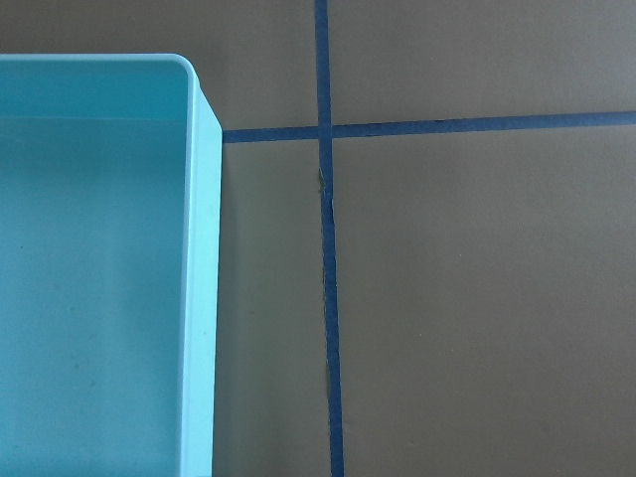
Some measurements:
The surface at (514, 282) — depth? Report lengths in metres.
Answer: 0.361 m.
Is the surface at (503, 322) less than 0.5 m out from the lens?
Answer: Yes.
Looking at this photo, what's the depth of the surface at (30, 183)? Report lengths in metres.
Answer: 0.371 m.
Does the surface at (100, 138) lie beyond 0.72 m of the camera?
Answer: No.
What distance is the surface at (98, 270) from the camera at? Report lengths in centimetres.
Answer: 36.7 cm.
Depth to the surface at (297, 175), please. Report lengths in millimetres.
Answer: 369 mm.
